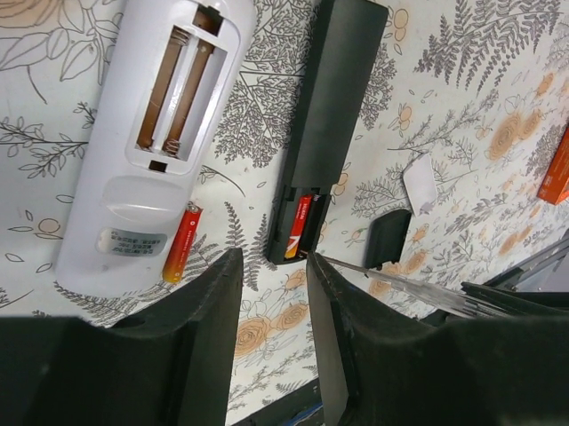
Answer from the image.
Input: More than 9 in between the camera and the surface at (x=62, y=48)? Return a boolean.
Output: False
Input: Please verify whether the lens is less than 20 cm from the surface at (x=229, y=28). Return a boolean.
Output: True
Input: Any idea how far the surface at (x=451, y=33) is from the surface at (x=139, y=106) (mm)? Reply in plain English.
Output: Between the surface at (x=451, y=33) and the surface at (x=139, y=106), the distance is 196 mm.
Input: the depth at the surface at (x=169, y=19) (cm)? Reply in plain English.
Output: The surface at (x=169, y=19) is at a depth of 11.5 cm.
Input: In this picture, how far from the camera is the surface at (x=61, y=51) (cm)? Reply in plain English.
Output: The surface at (x=61, y=51) lies at roughly 11.9 cm from the camera.
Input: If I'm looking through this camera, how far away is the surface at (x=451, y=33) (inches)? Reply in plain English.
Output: The range from the camera to the surface at (x=451, y=33) is 8.4 in.
